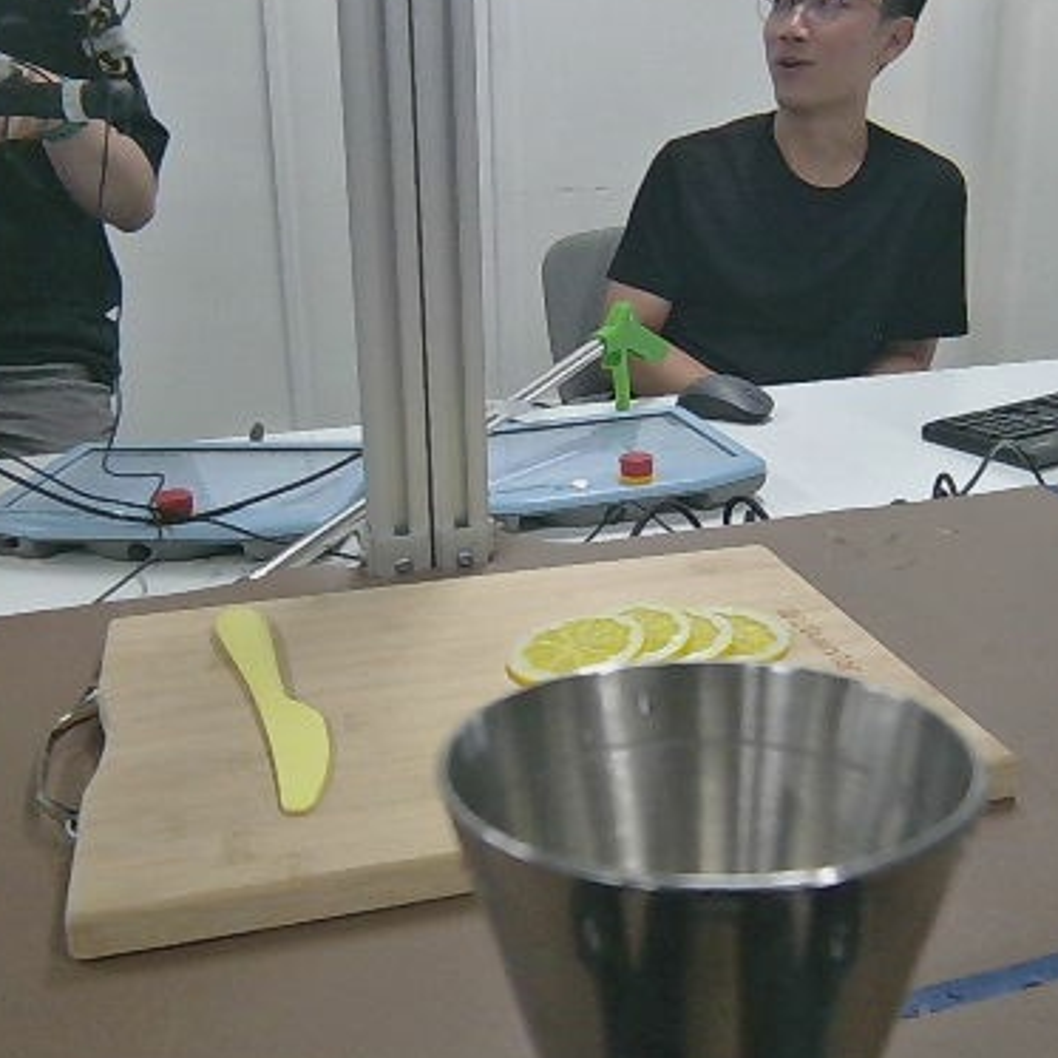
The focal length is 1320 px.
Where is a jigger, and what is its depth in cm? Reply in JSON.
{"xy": [713, 849], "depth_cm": 14.2}
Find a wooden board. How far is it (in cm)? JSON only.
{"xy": [188, 855], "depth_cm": 42.8}
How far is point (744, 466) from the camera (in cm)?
113.2
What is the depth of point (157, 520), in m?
1.000
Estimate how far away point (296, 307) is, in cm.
252.5
